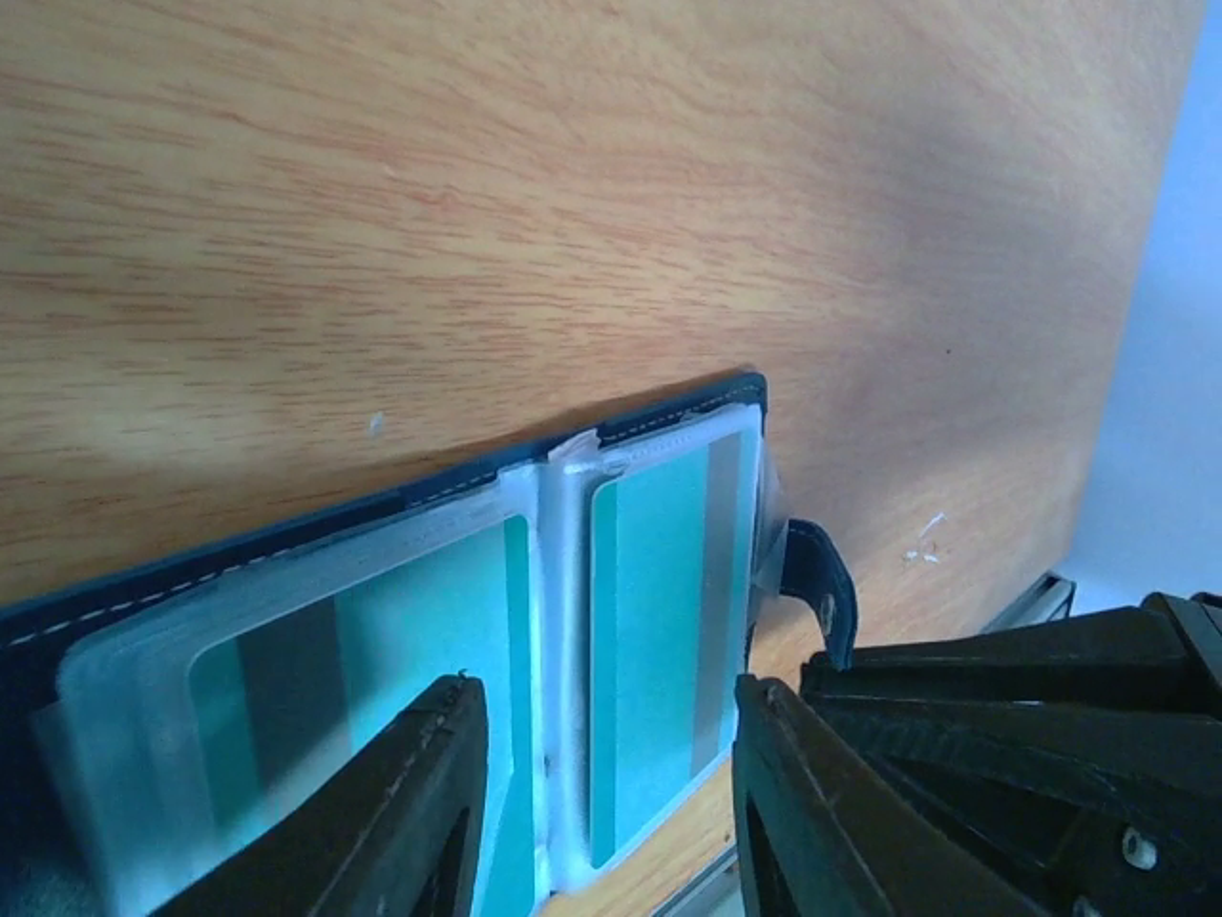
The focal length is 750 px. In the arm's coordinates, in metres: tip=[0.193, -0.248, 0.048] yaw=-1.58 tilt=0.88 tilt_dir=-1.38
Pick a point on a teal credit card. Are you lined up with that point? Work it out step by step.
Teal credit card: at (673, 526)
Going straight down, the gripper lands at: (458, 634)
Error right in the picture: about 0.050 m
Error up in the picture: about 0.003 m
Picture right, in the arm's axes = (cos(yaw), sin(yaw)) = (cos(-1.58), sin(-1.58)) = (-0.009, -1.000)
Picture up, in the arm's axes = (-sin(yaw), cos(yaw)) = (1.000, -0.009)
Move = error right * picture right + error up * picture up = 0.050 * (-0.009, -1.000) + 0.003 * (1.000, -0.009) = (0.003, -0.050) m
Target = tip + move = (0.193, -0.248) + (0.003, -0.050) = (0.196, -0.298) m
Length of the move = sqrt(0.003^2 + (-0.050)^2) = 0.050 m
Lined up (within 0.02 m)? 0.050 >= 0.02, so no
